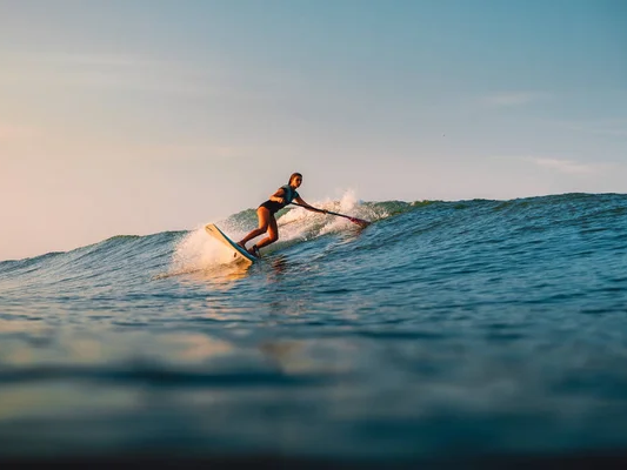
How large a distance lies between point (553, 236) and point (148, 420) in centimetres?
935

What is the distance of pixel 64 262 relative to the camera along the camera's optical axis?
21.8 metres

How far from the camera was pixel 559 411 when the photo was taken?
213cm

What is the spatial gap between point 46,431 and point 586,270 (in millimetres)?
6512

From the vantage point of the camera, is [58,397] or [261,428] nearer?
[261,428]

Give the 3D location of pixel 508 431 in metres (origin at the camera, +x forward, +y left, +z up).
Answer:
(1.92, -0.74, -0.75)

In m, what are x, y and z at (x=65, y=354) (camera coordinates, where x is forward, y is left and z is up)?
(3.19, 1.59, -0.77)

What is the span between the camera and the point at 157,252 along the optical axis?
1787cm

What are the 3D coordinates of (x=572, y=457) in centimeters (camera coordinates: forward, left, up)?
(173, -88, -76)

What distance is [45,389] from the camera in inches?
94.5

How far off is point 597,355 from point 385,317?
1.82 m

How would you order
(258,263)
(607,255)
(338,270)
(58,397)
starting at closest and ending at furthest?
1. (58,397)
2. (607,255)
3. (338,270)
4. (258,263)

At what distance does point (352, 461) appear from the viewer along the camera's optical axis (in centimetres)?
168

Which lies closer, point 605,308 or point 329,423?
point 329,423

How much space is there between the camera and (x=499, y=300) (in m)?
5.13

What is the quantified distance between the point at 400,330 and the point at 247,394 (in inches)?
72.6

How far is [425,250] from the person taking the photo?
10347 millimetres

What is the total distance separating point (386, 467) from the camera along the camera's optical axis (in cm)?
165

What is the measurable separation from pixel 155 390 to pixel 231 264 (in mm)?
9619

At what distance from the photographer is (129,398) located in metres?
2.26

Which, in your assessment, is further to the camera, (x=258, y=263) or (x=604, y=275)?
(x=258, y=263)

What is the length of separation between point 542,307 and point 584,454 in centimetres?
312

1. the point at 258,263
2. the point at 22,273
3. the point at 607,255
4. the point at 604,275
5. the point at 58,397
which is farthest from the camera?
the point at 22,273
